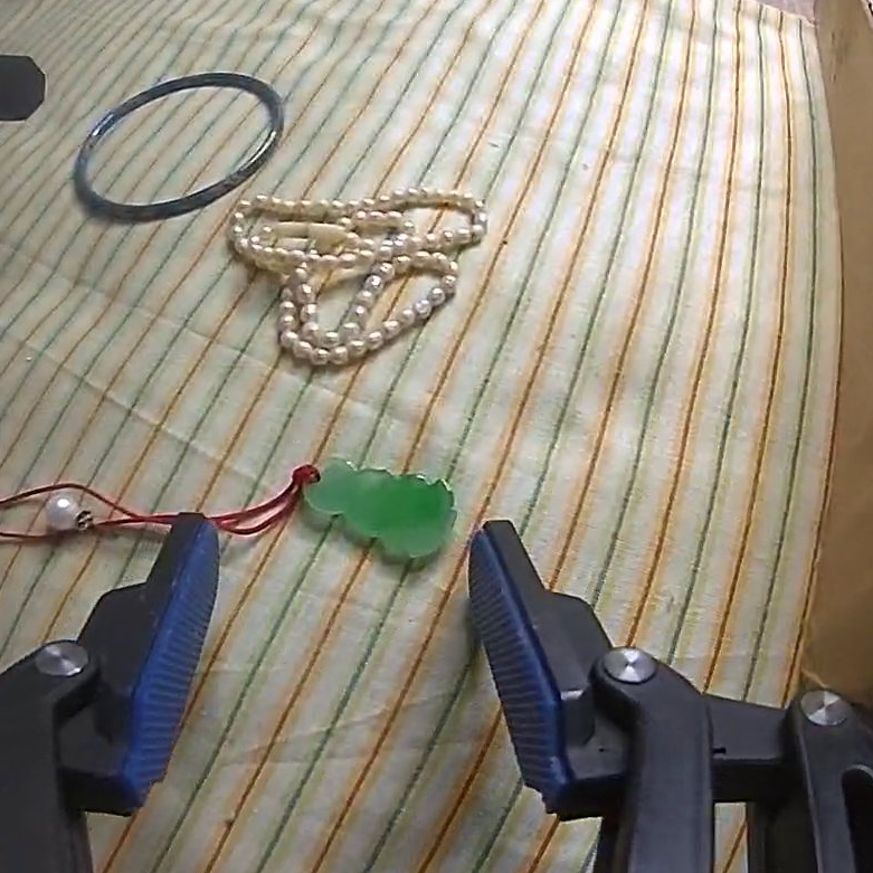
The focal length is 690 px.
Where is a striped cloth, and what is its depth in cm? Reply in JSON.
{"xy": [343, 846], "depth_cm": 10.6}
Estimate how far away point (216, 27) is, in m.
0.245
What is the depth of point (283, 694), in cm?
12.3
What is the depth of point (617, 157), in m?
0.180
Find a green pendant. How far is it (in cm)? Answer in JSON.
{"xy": [406, 513], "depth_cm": 13.7}
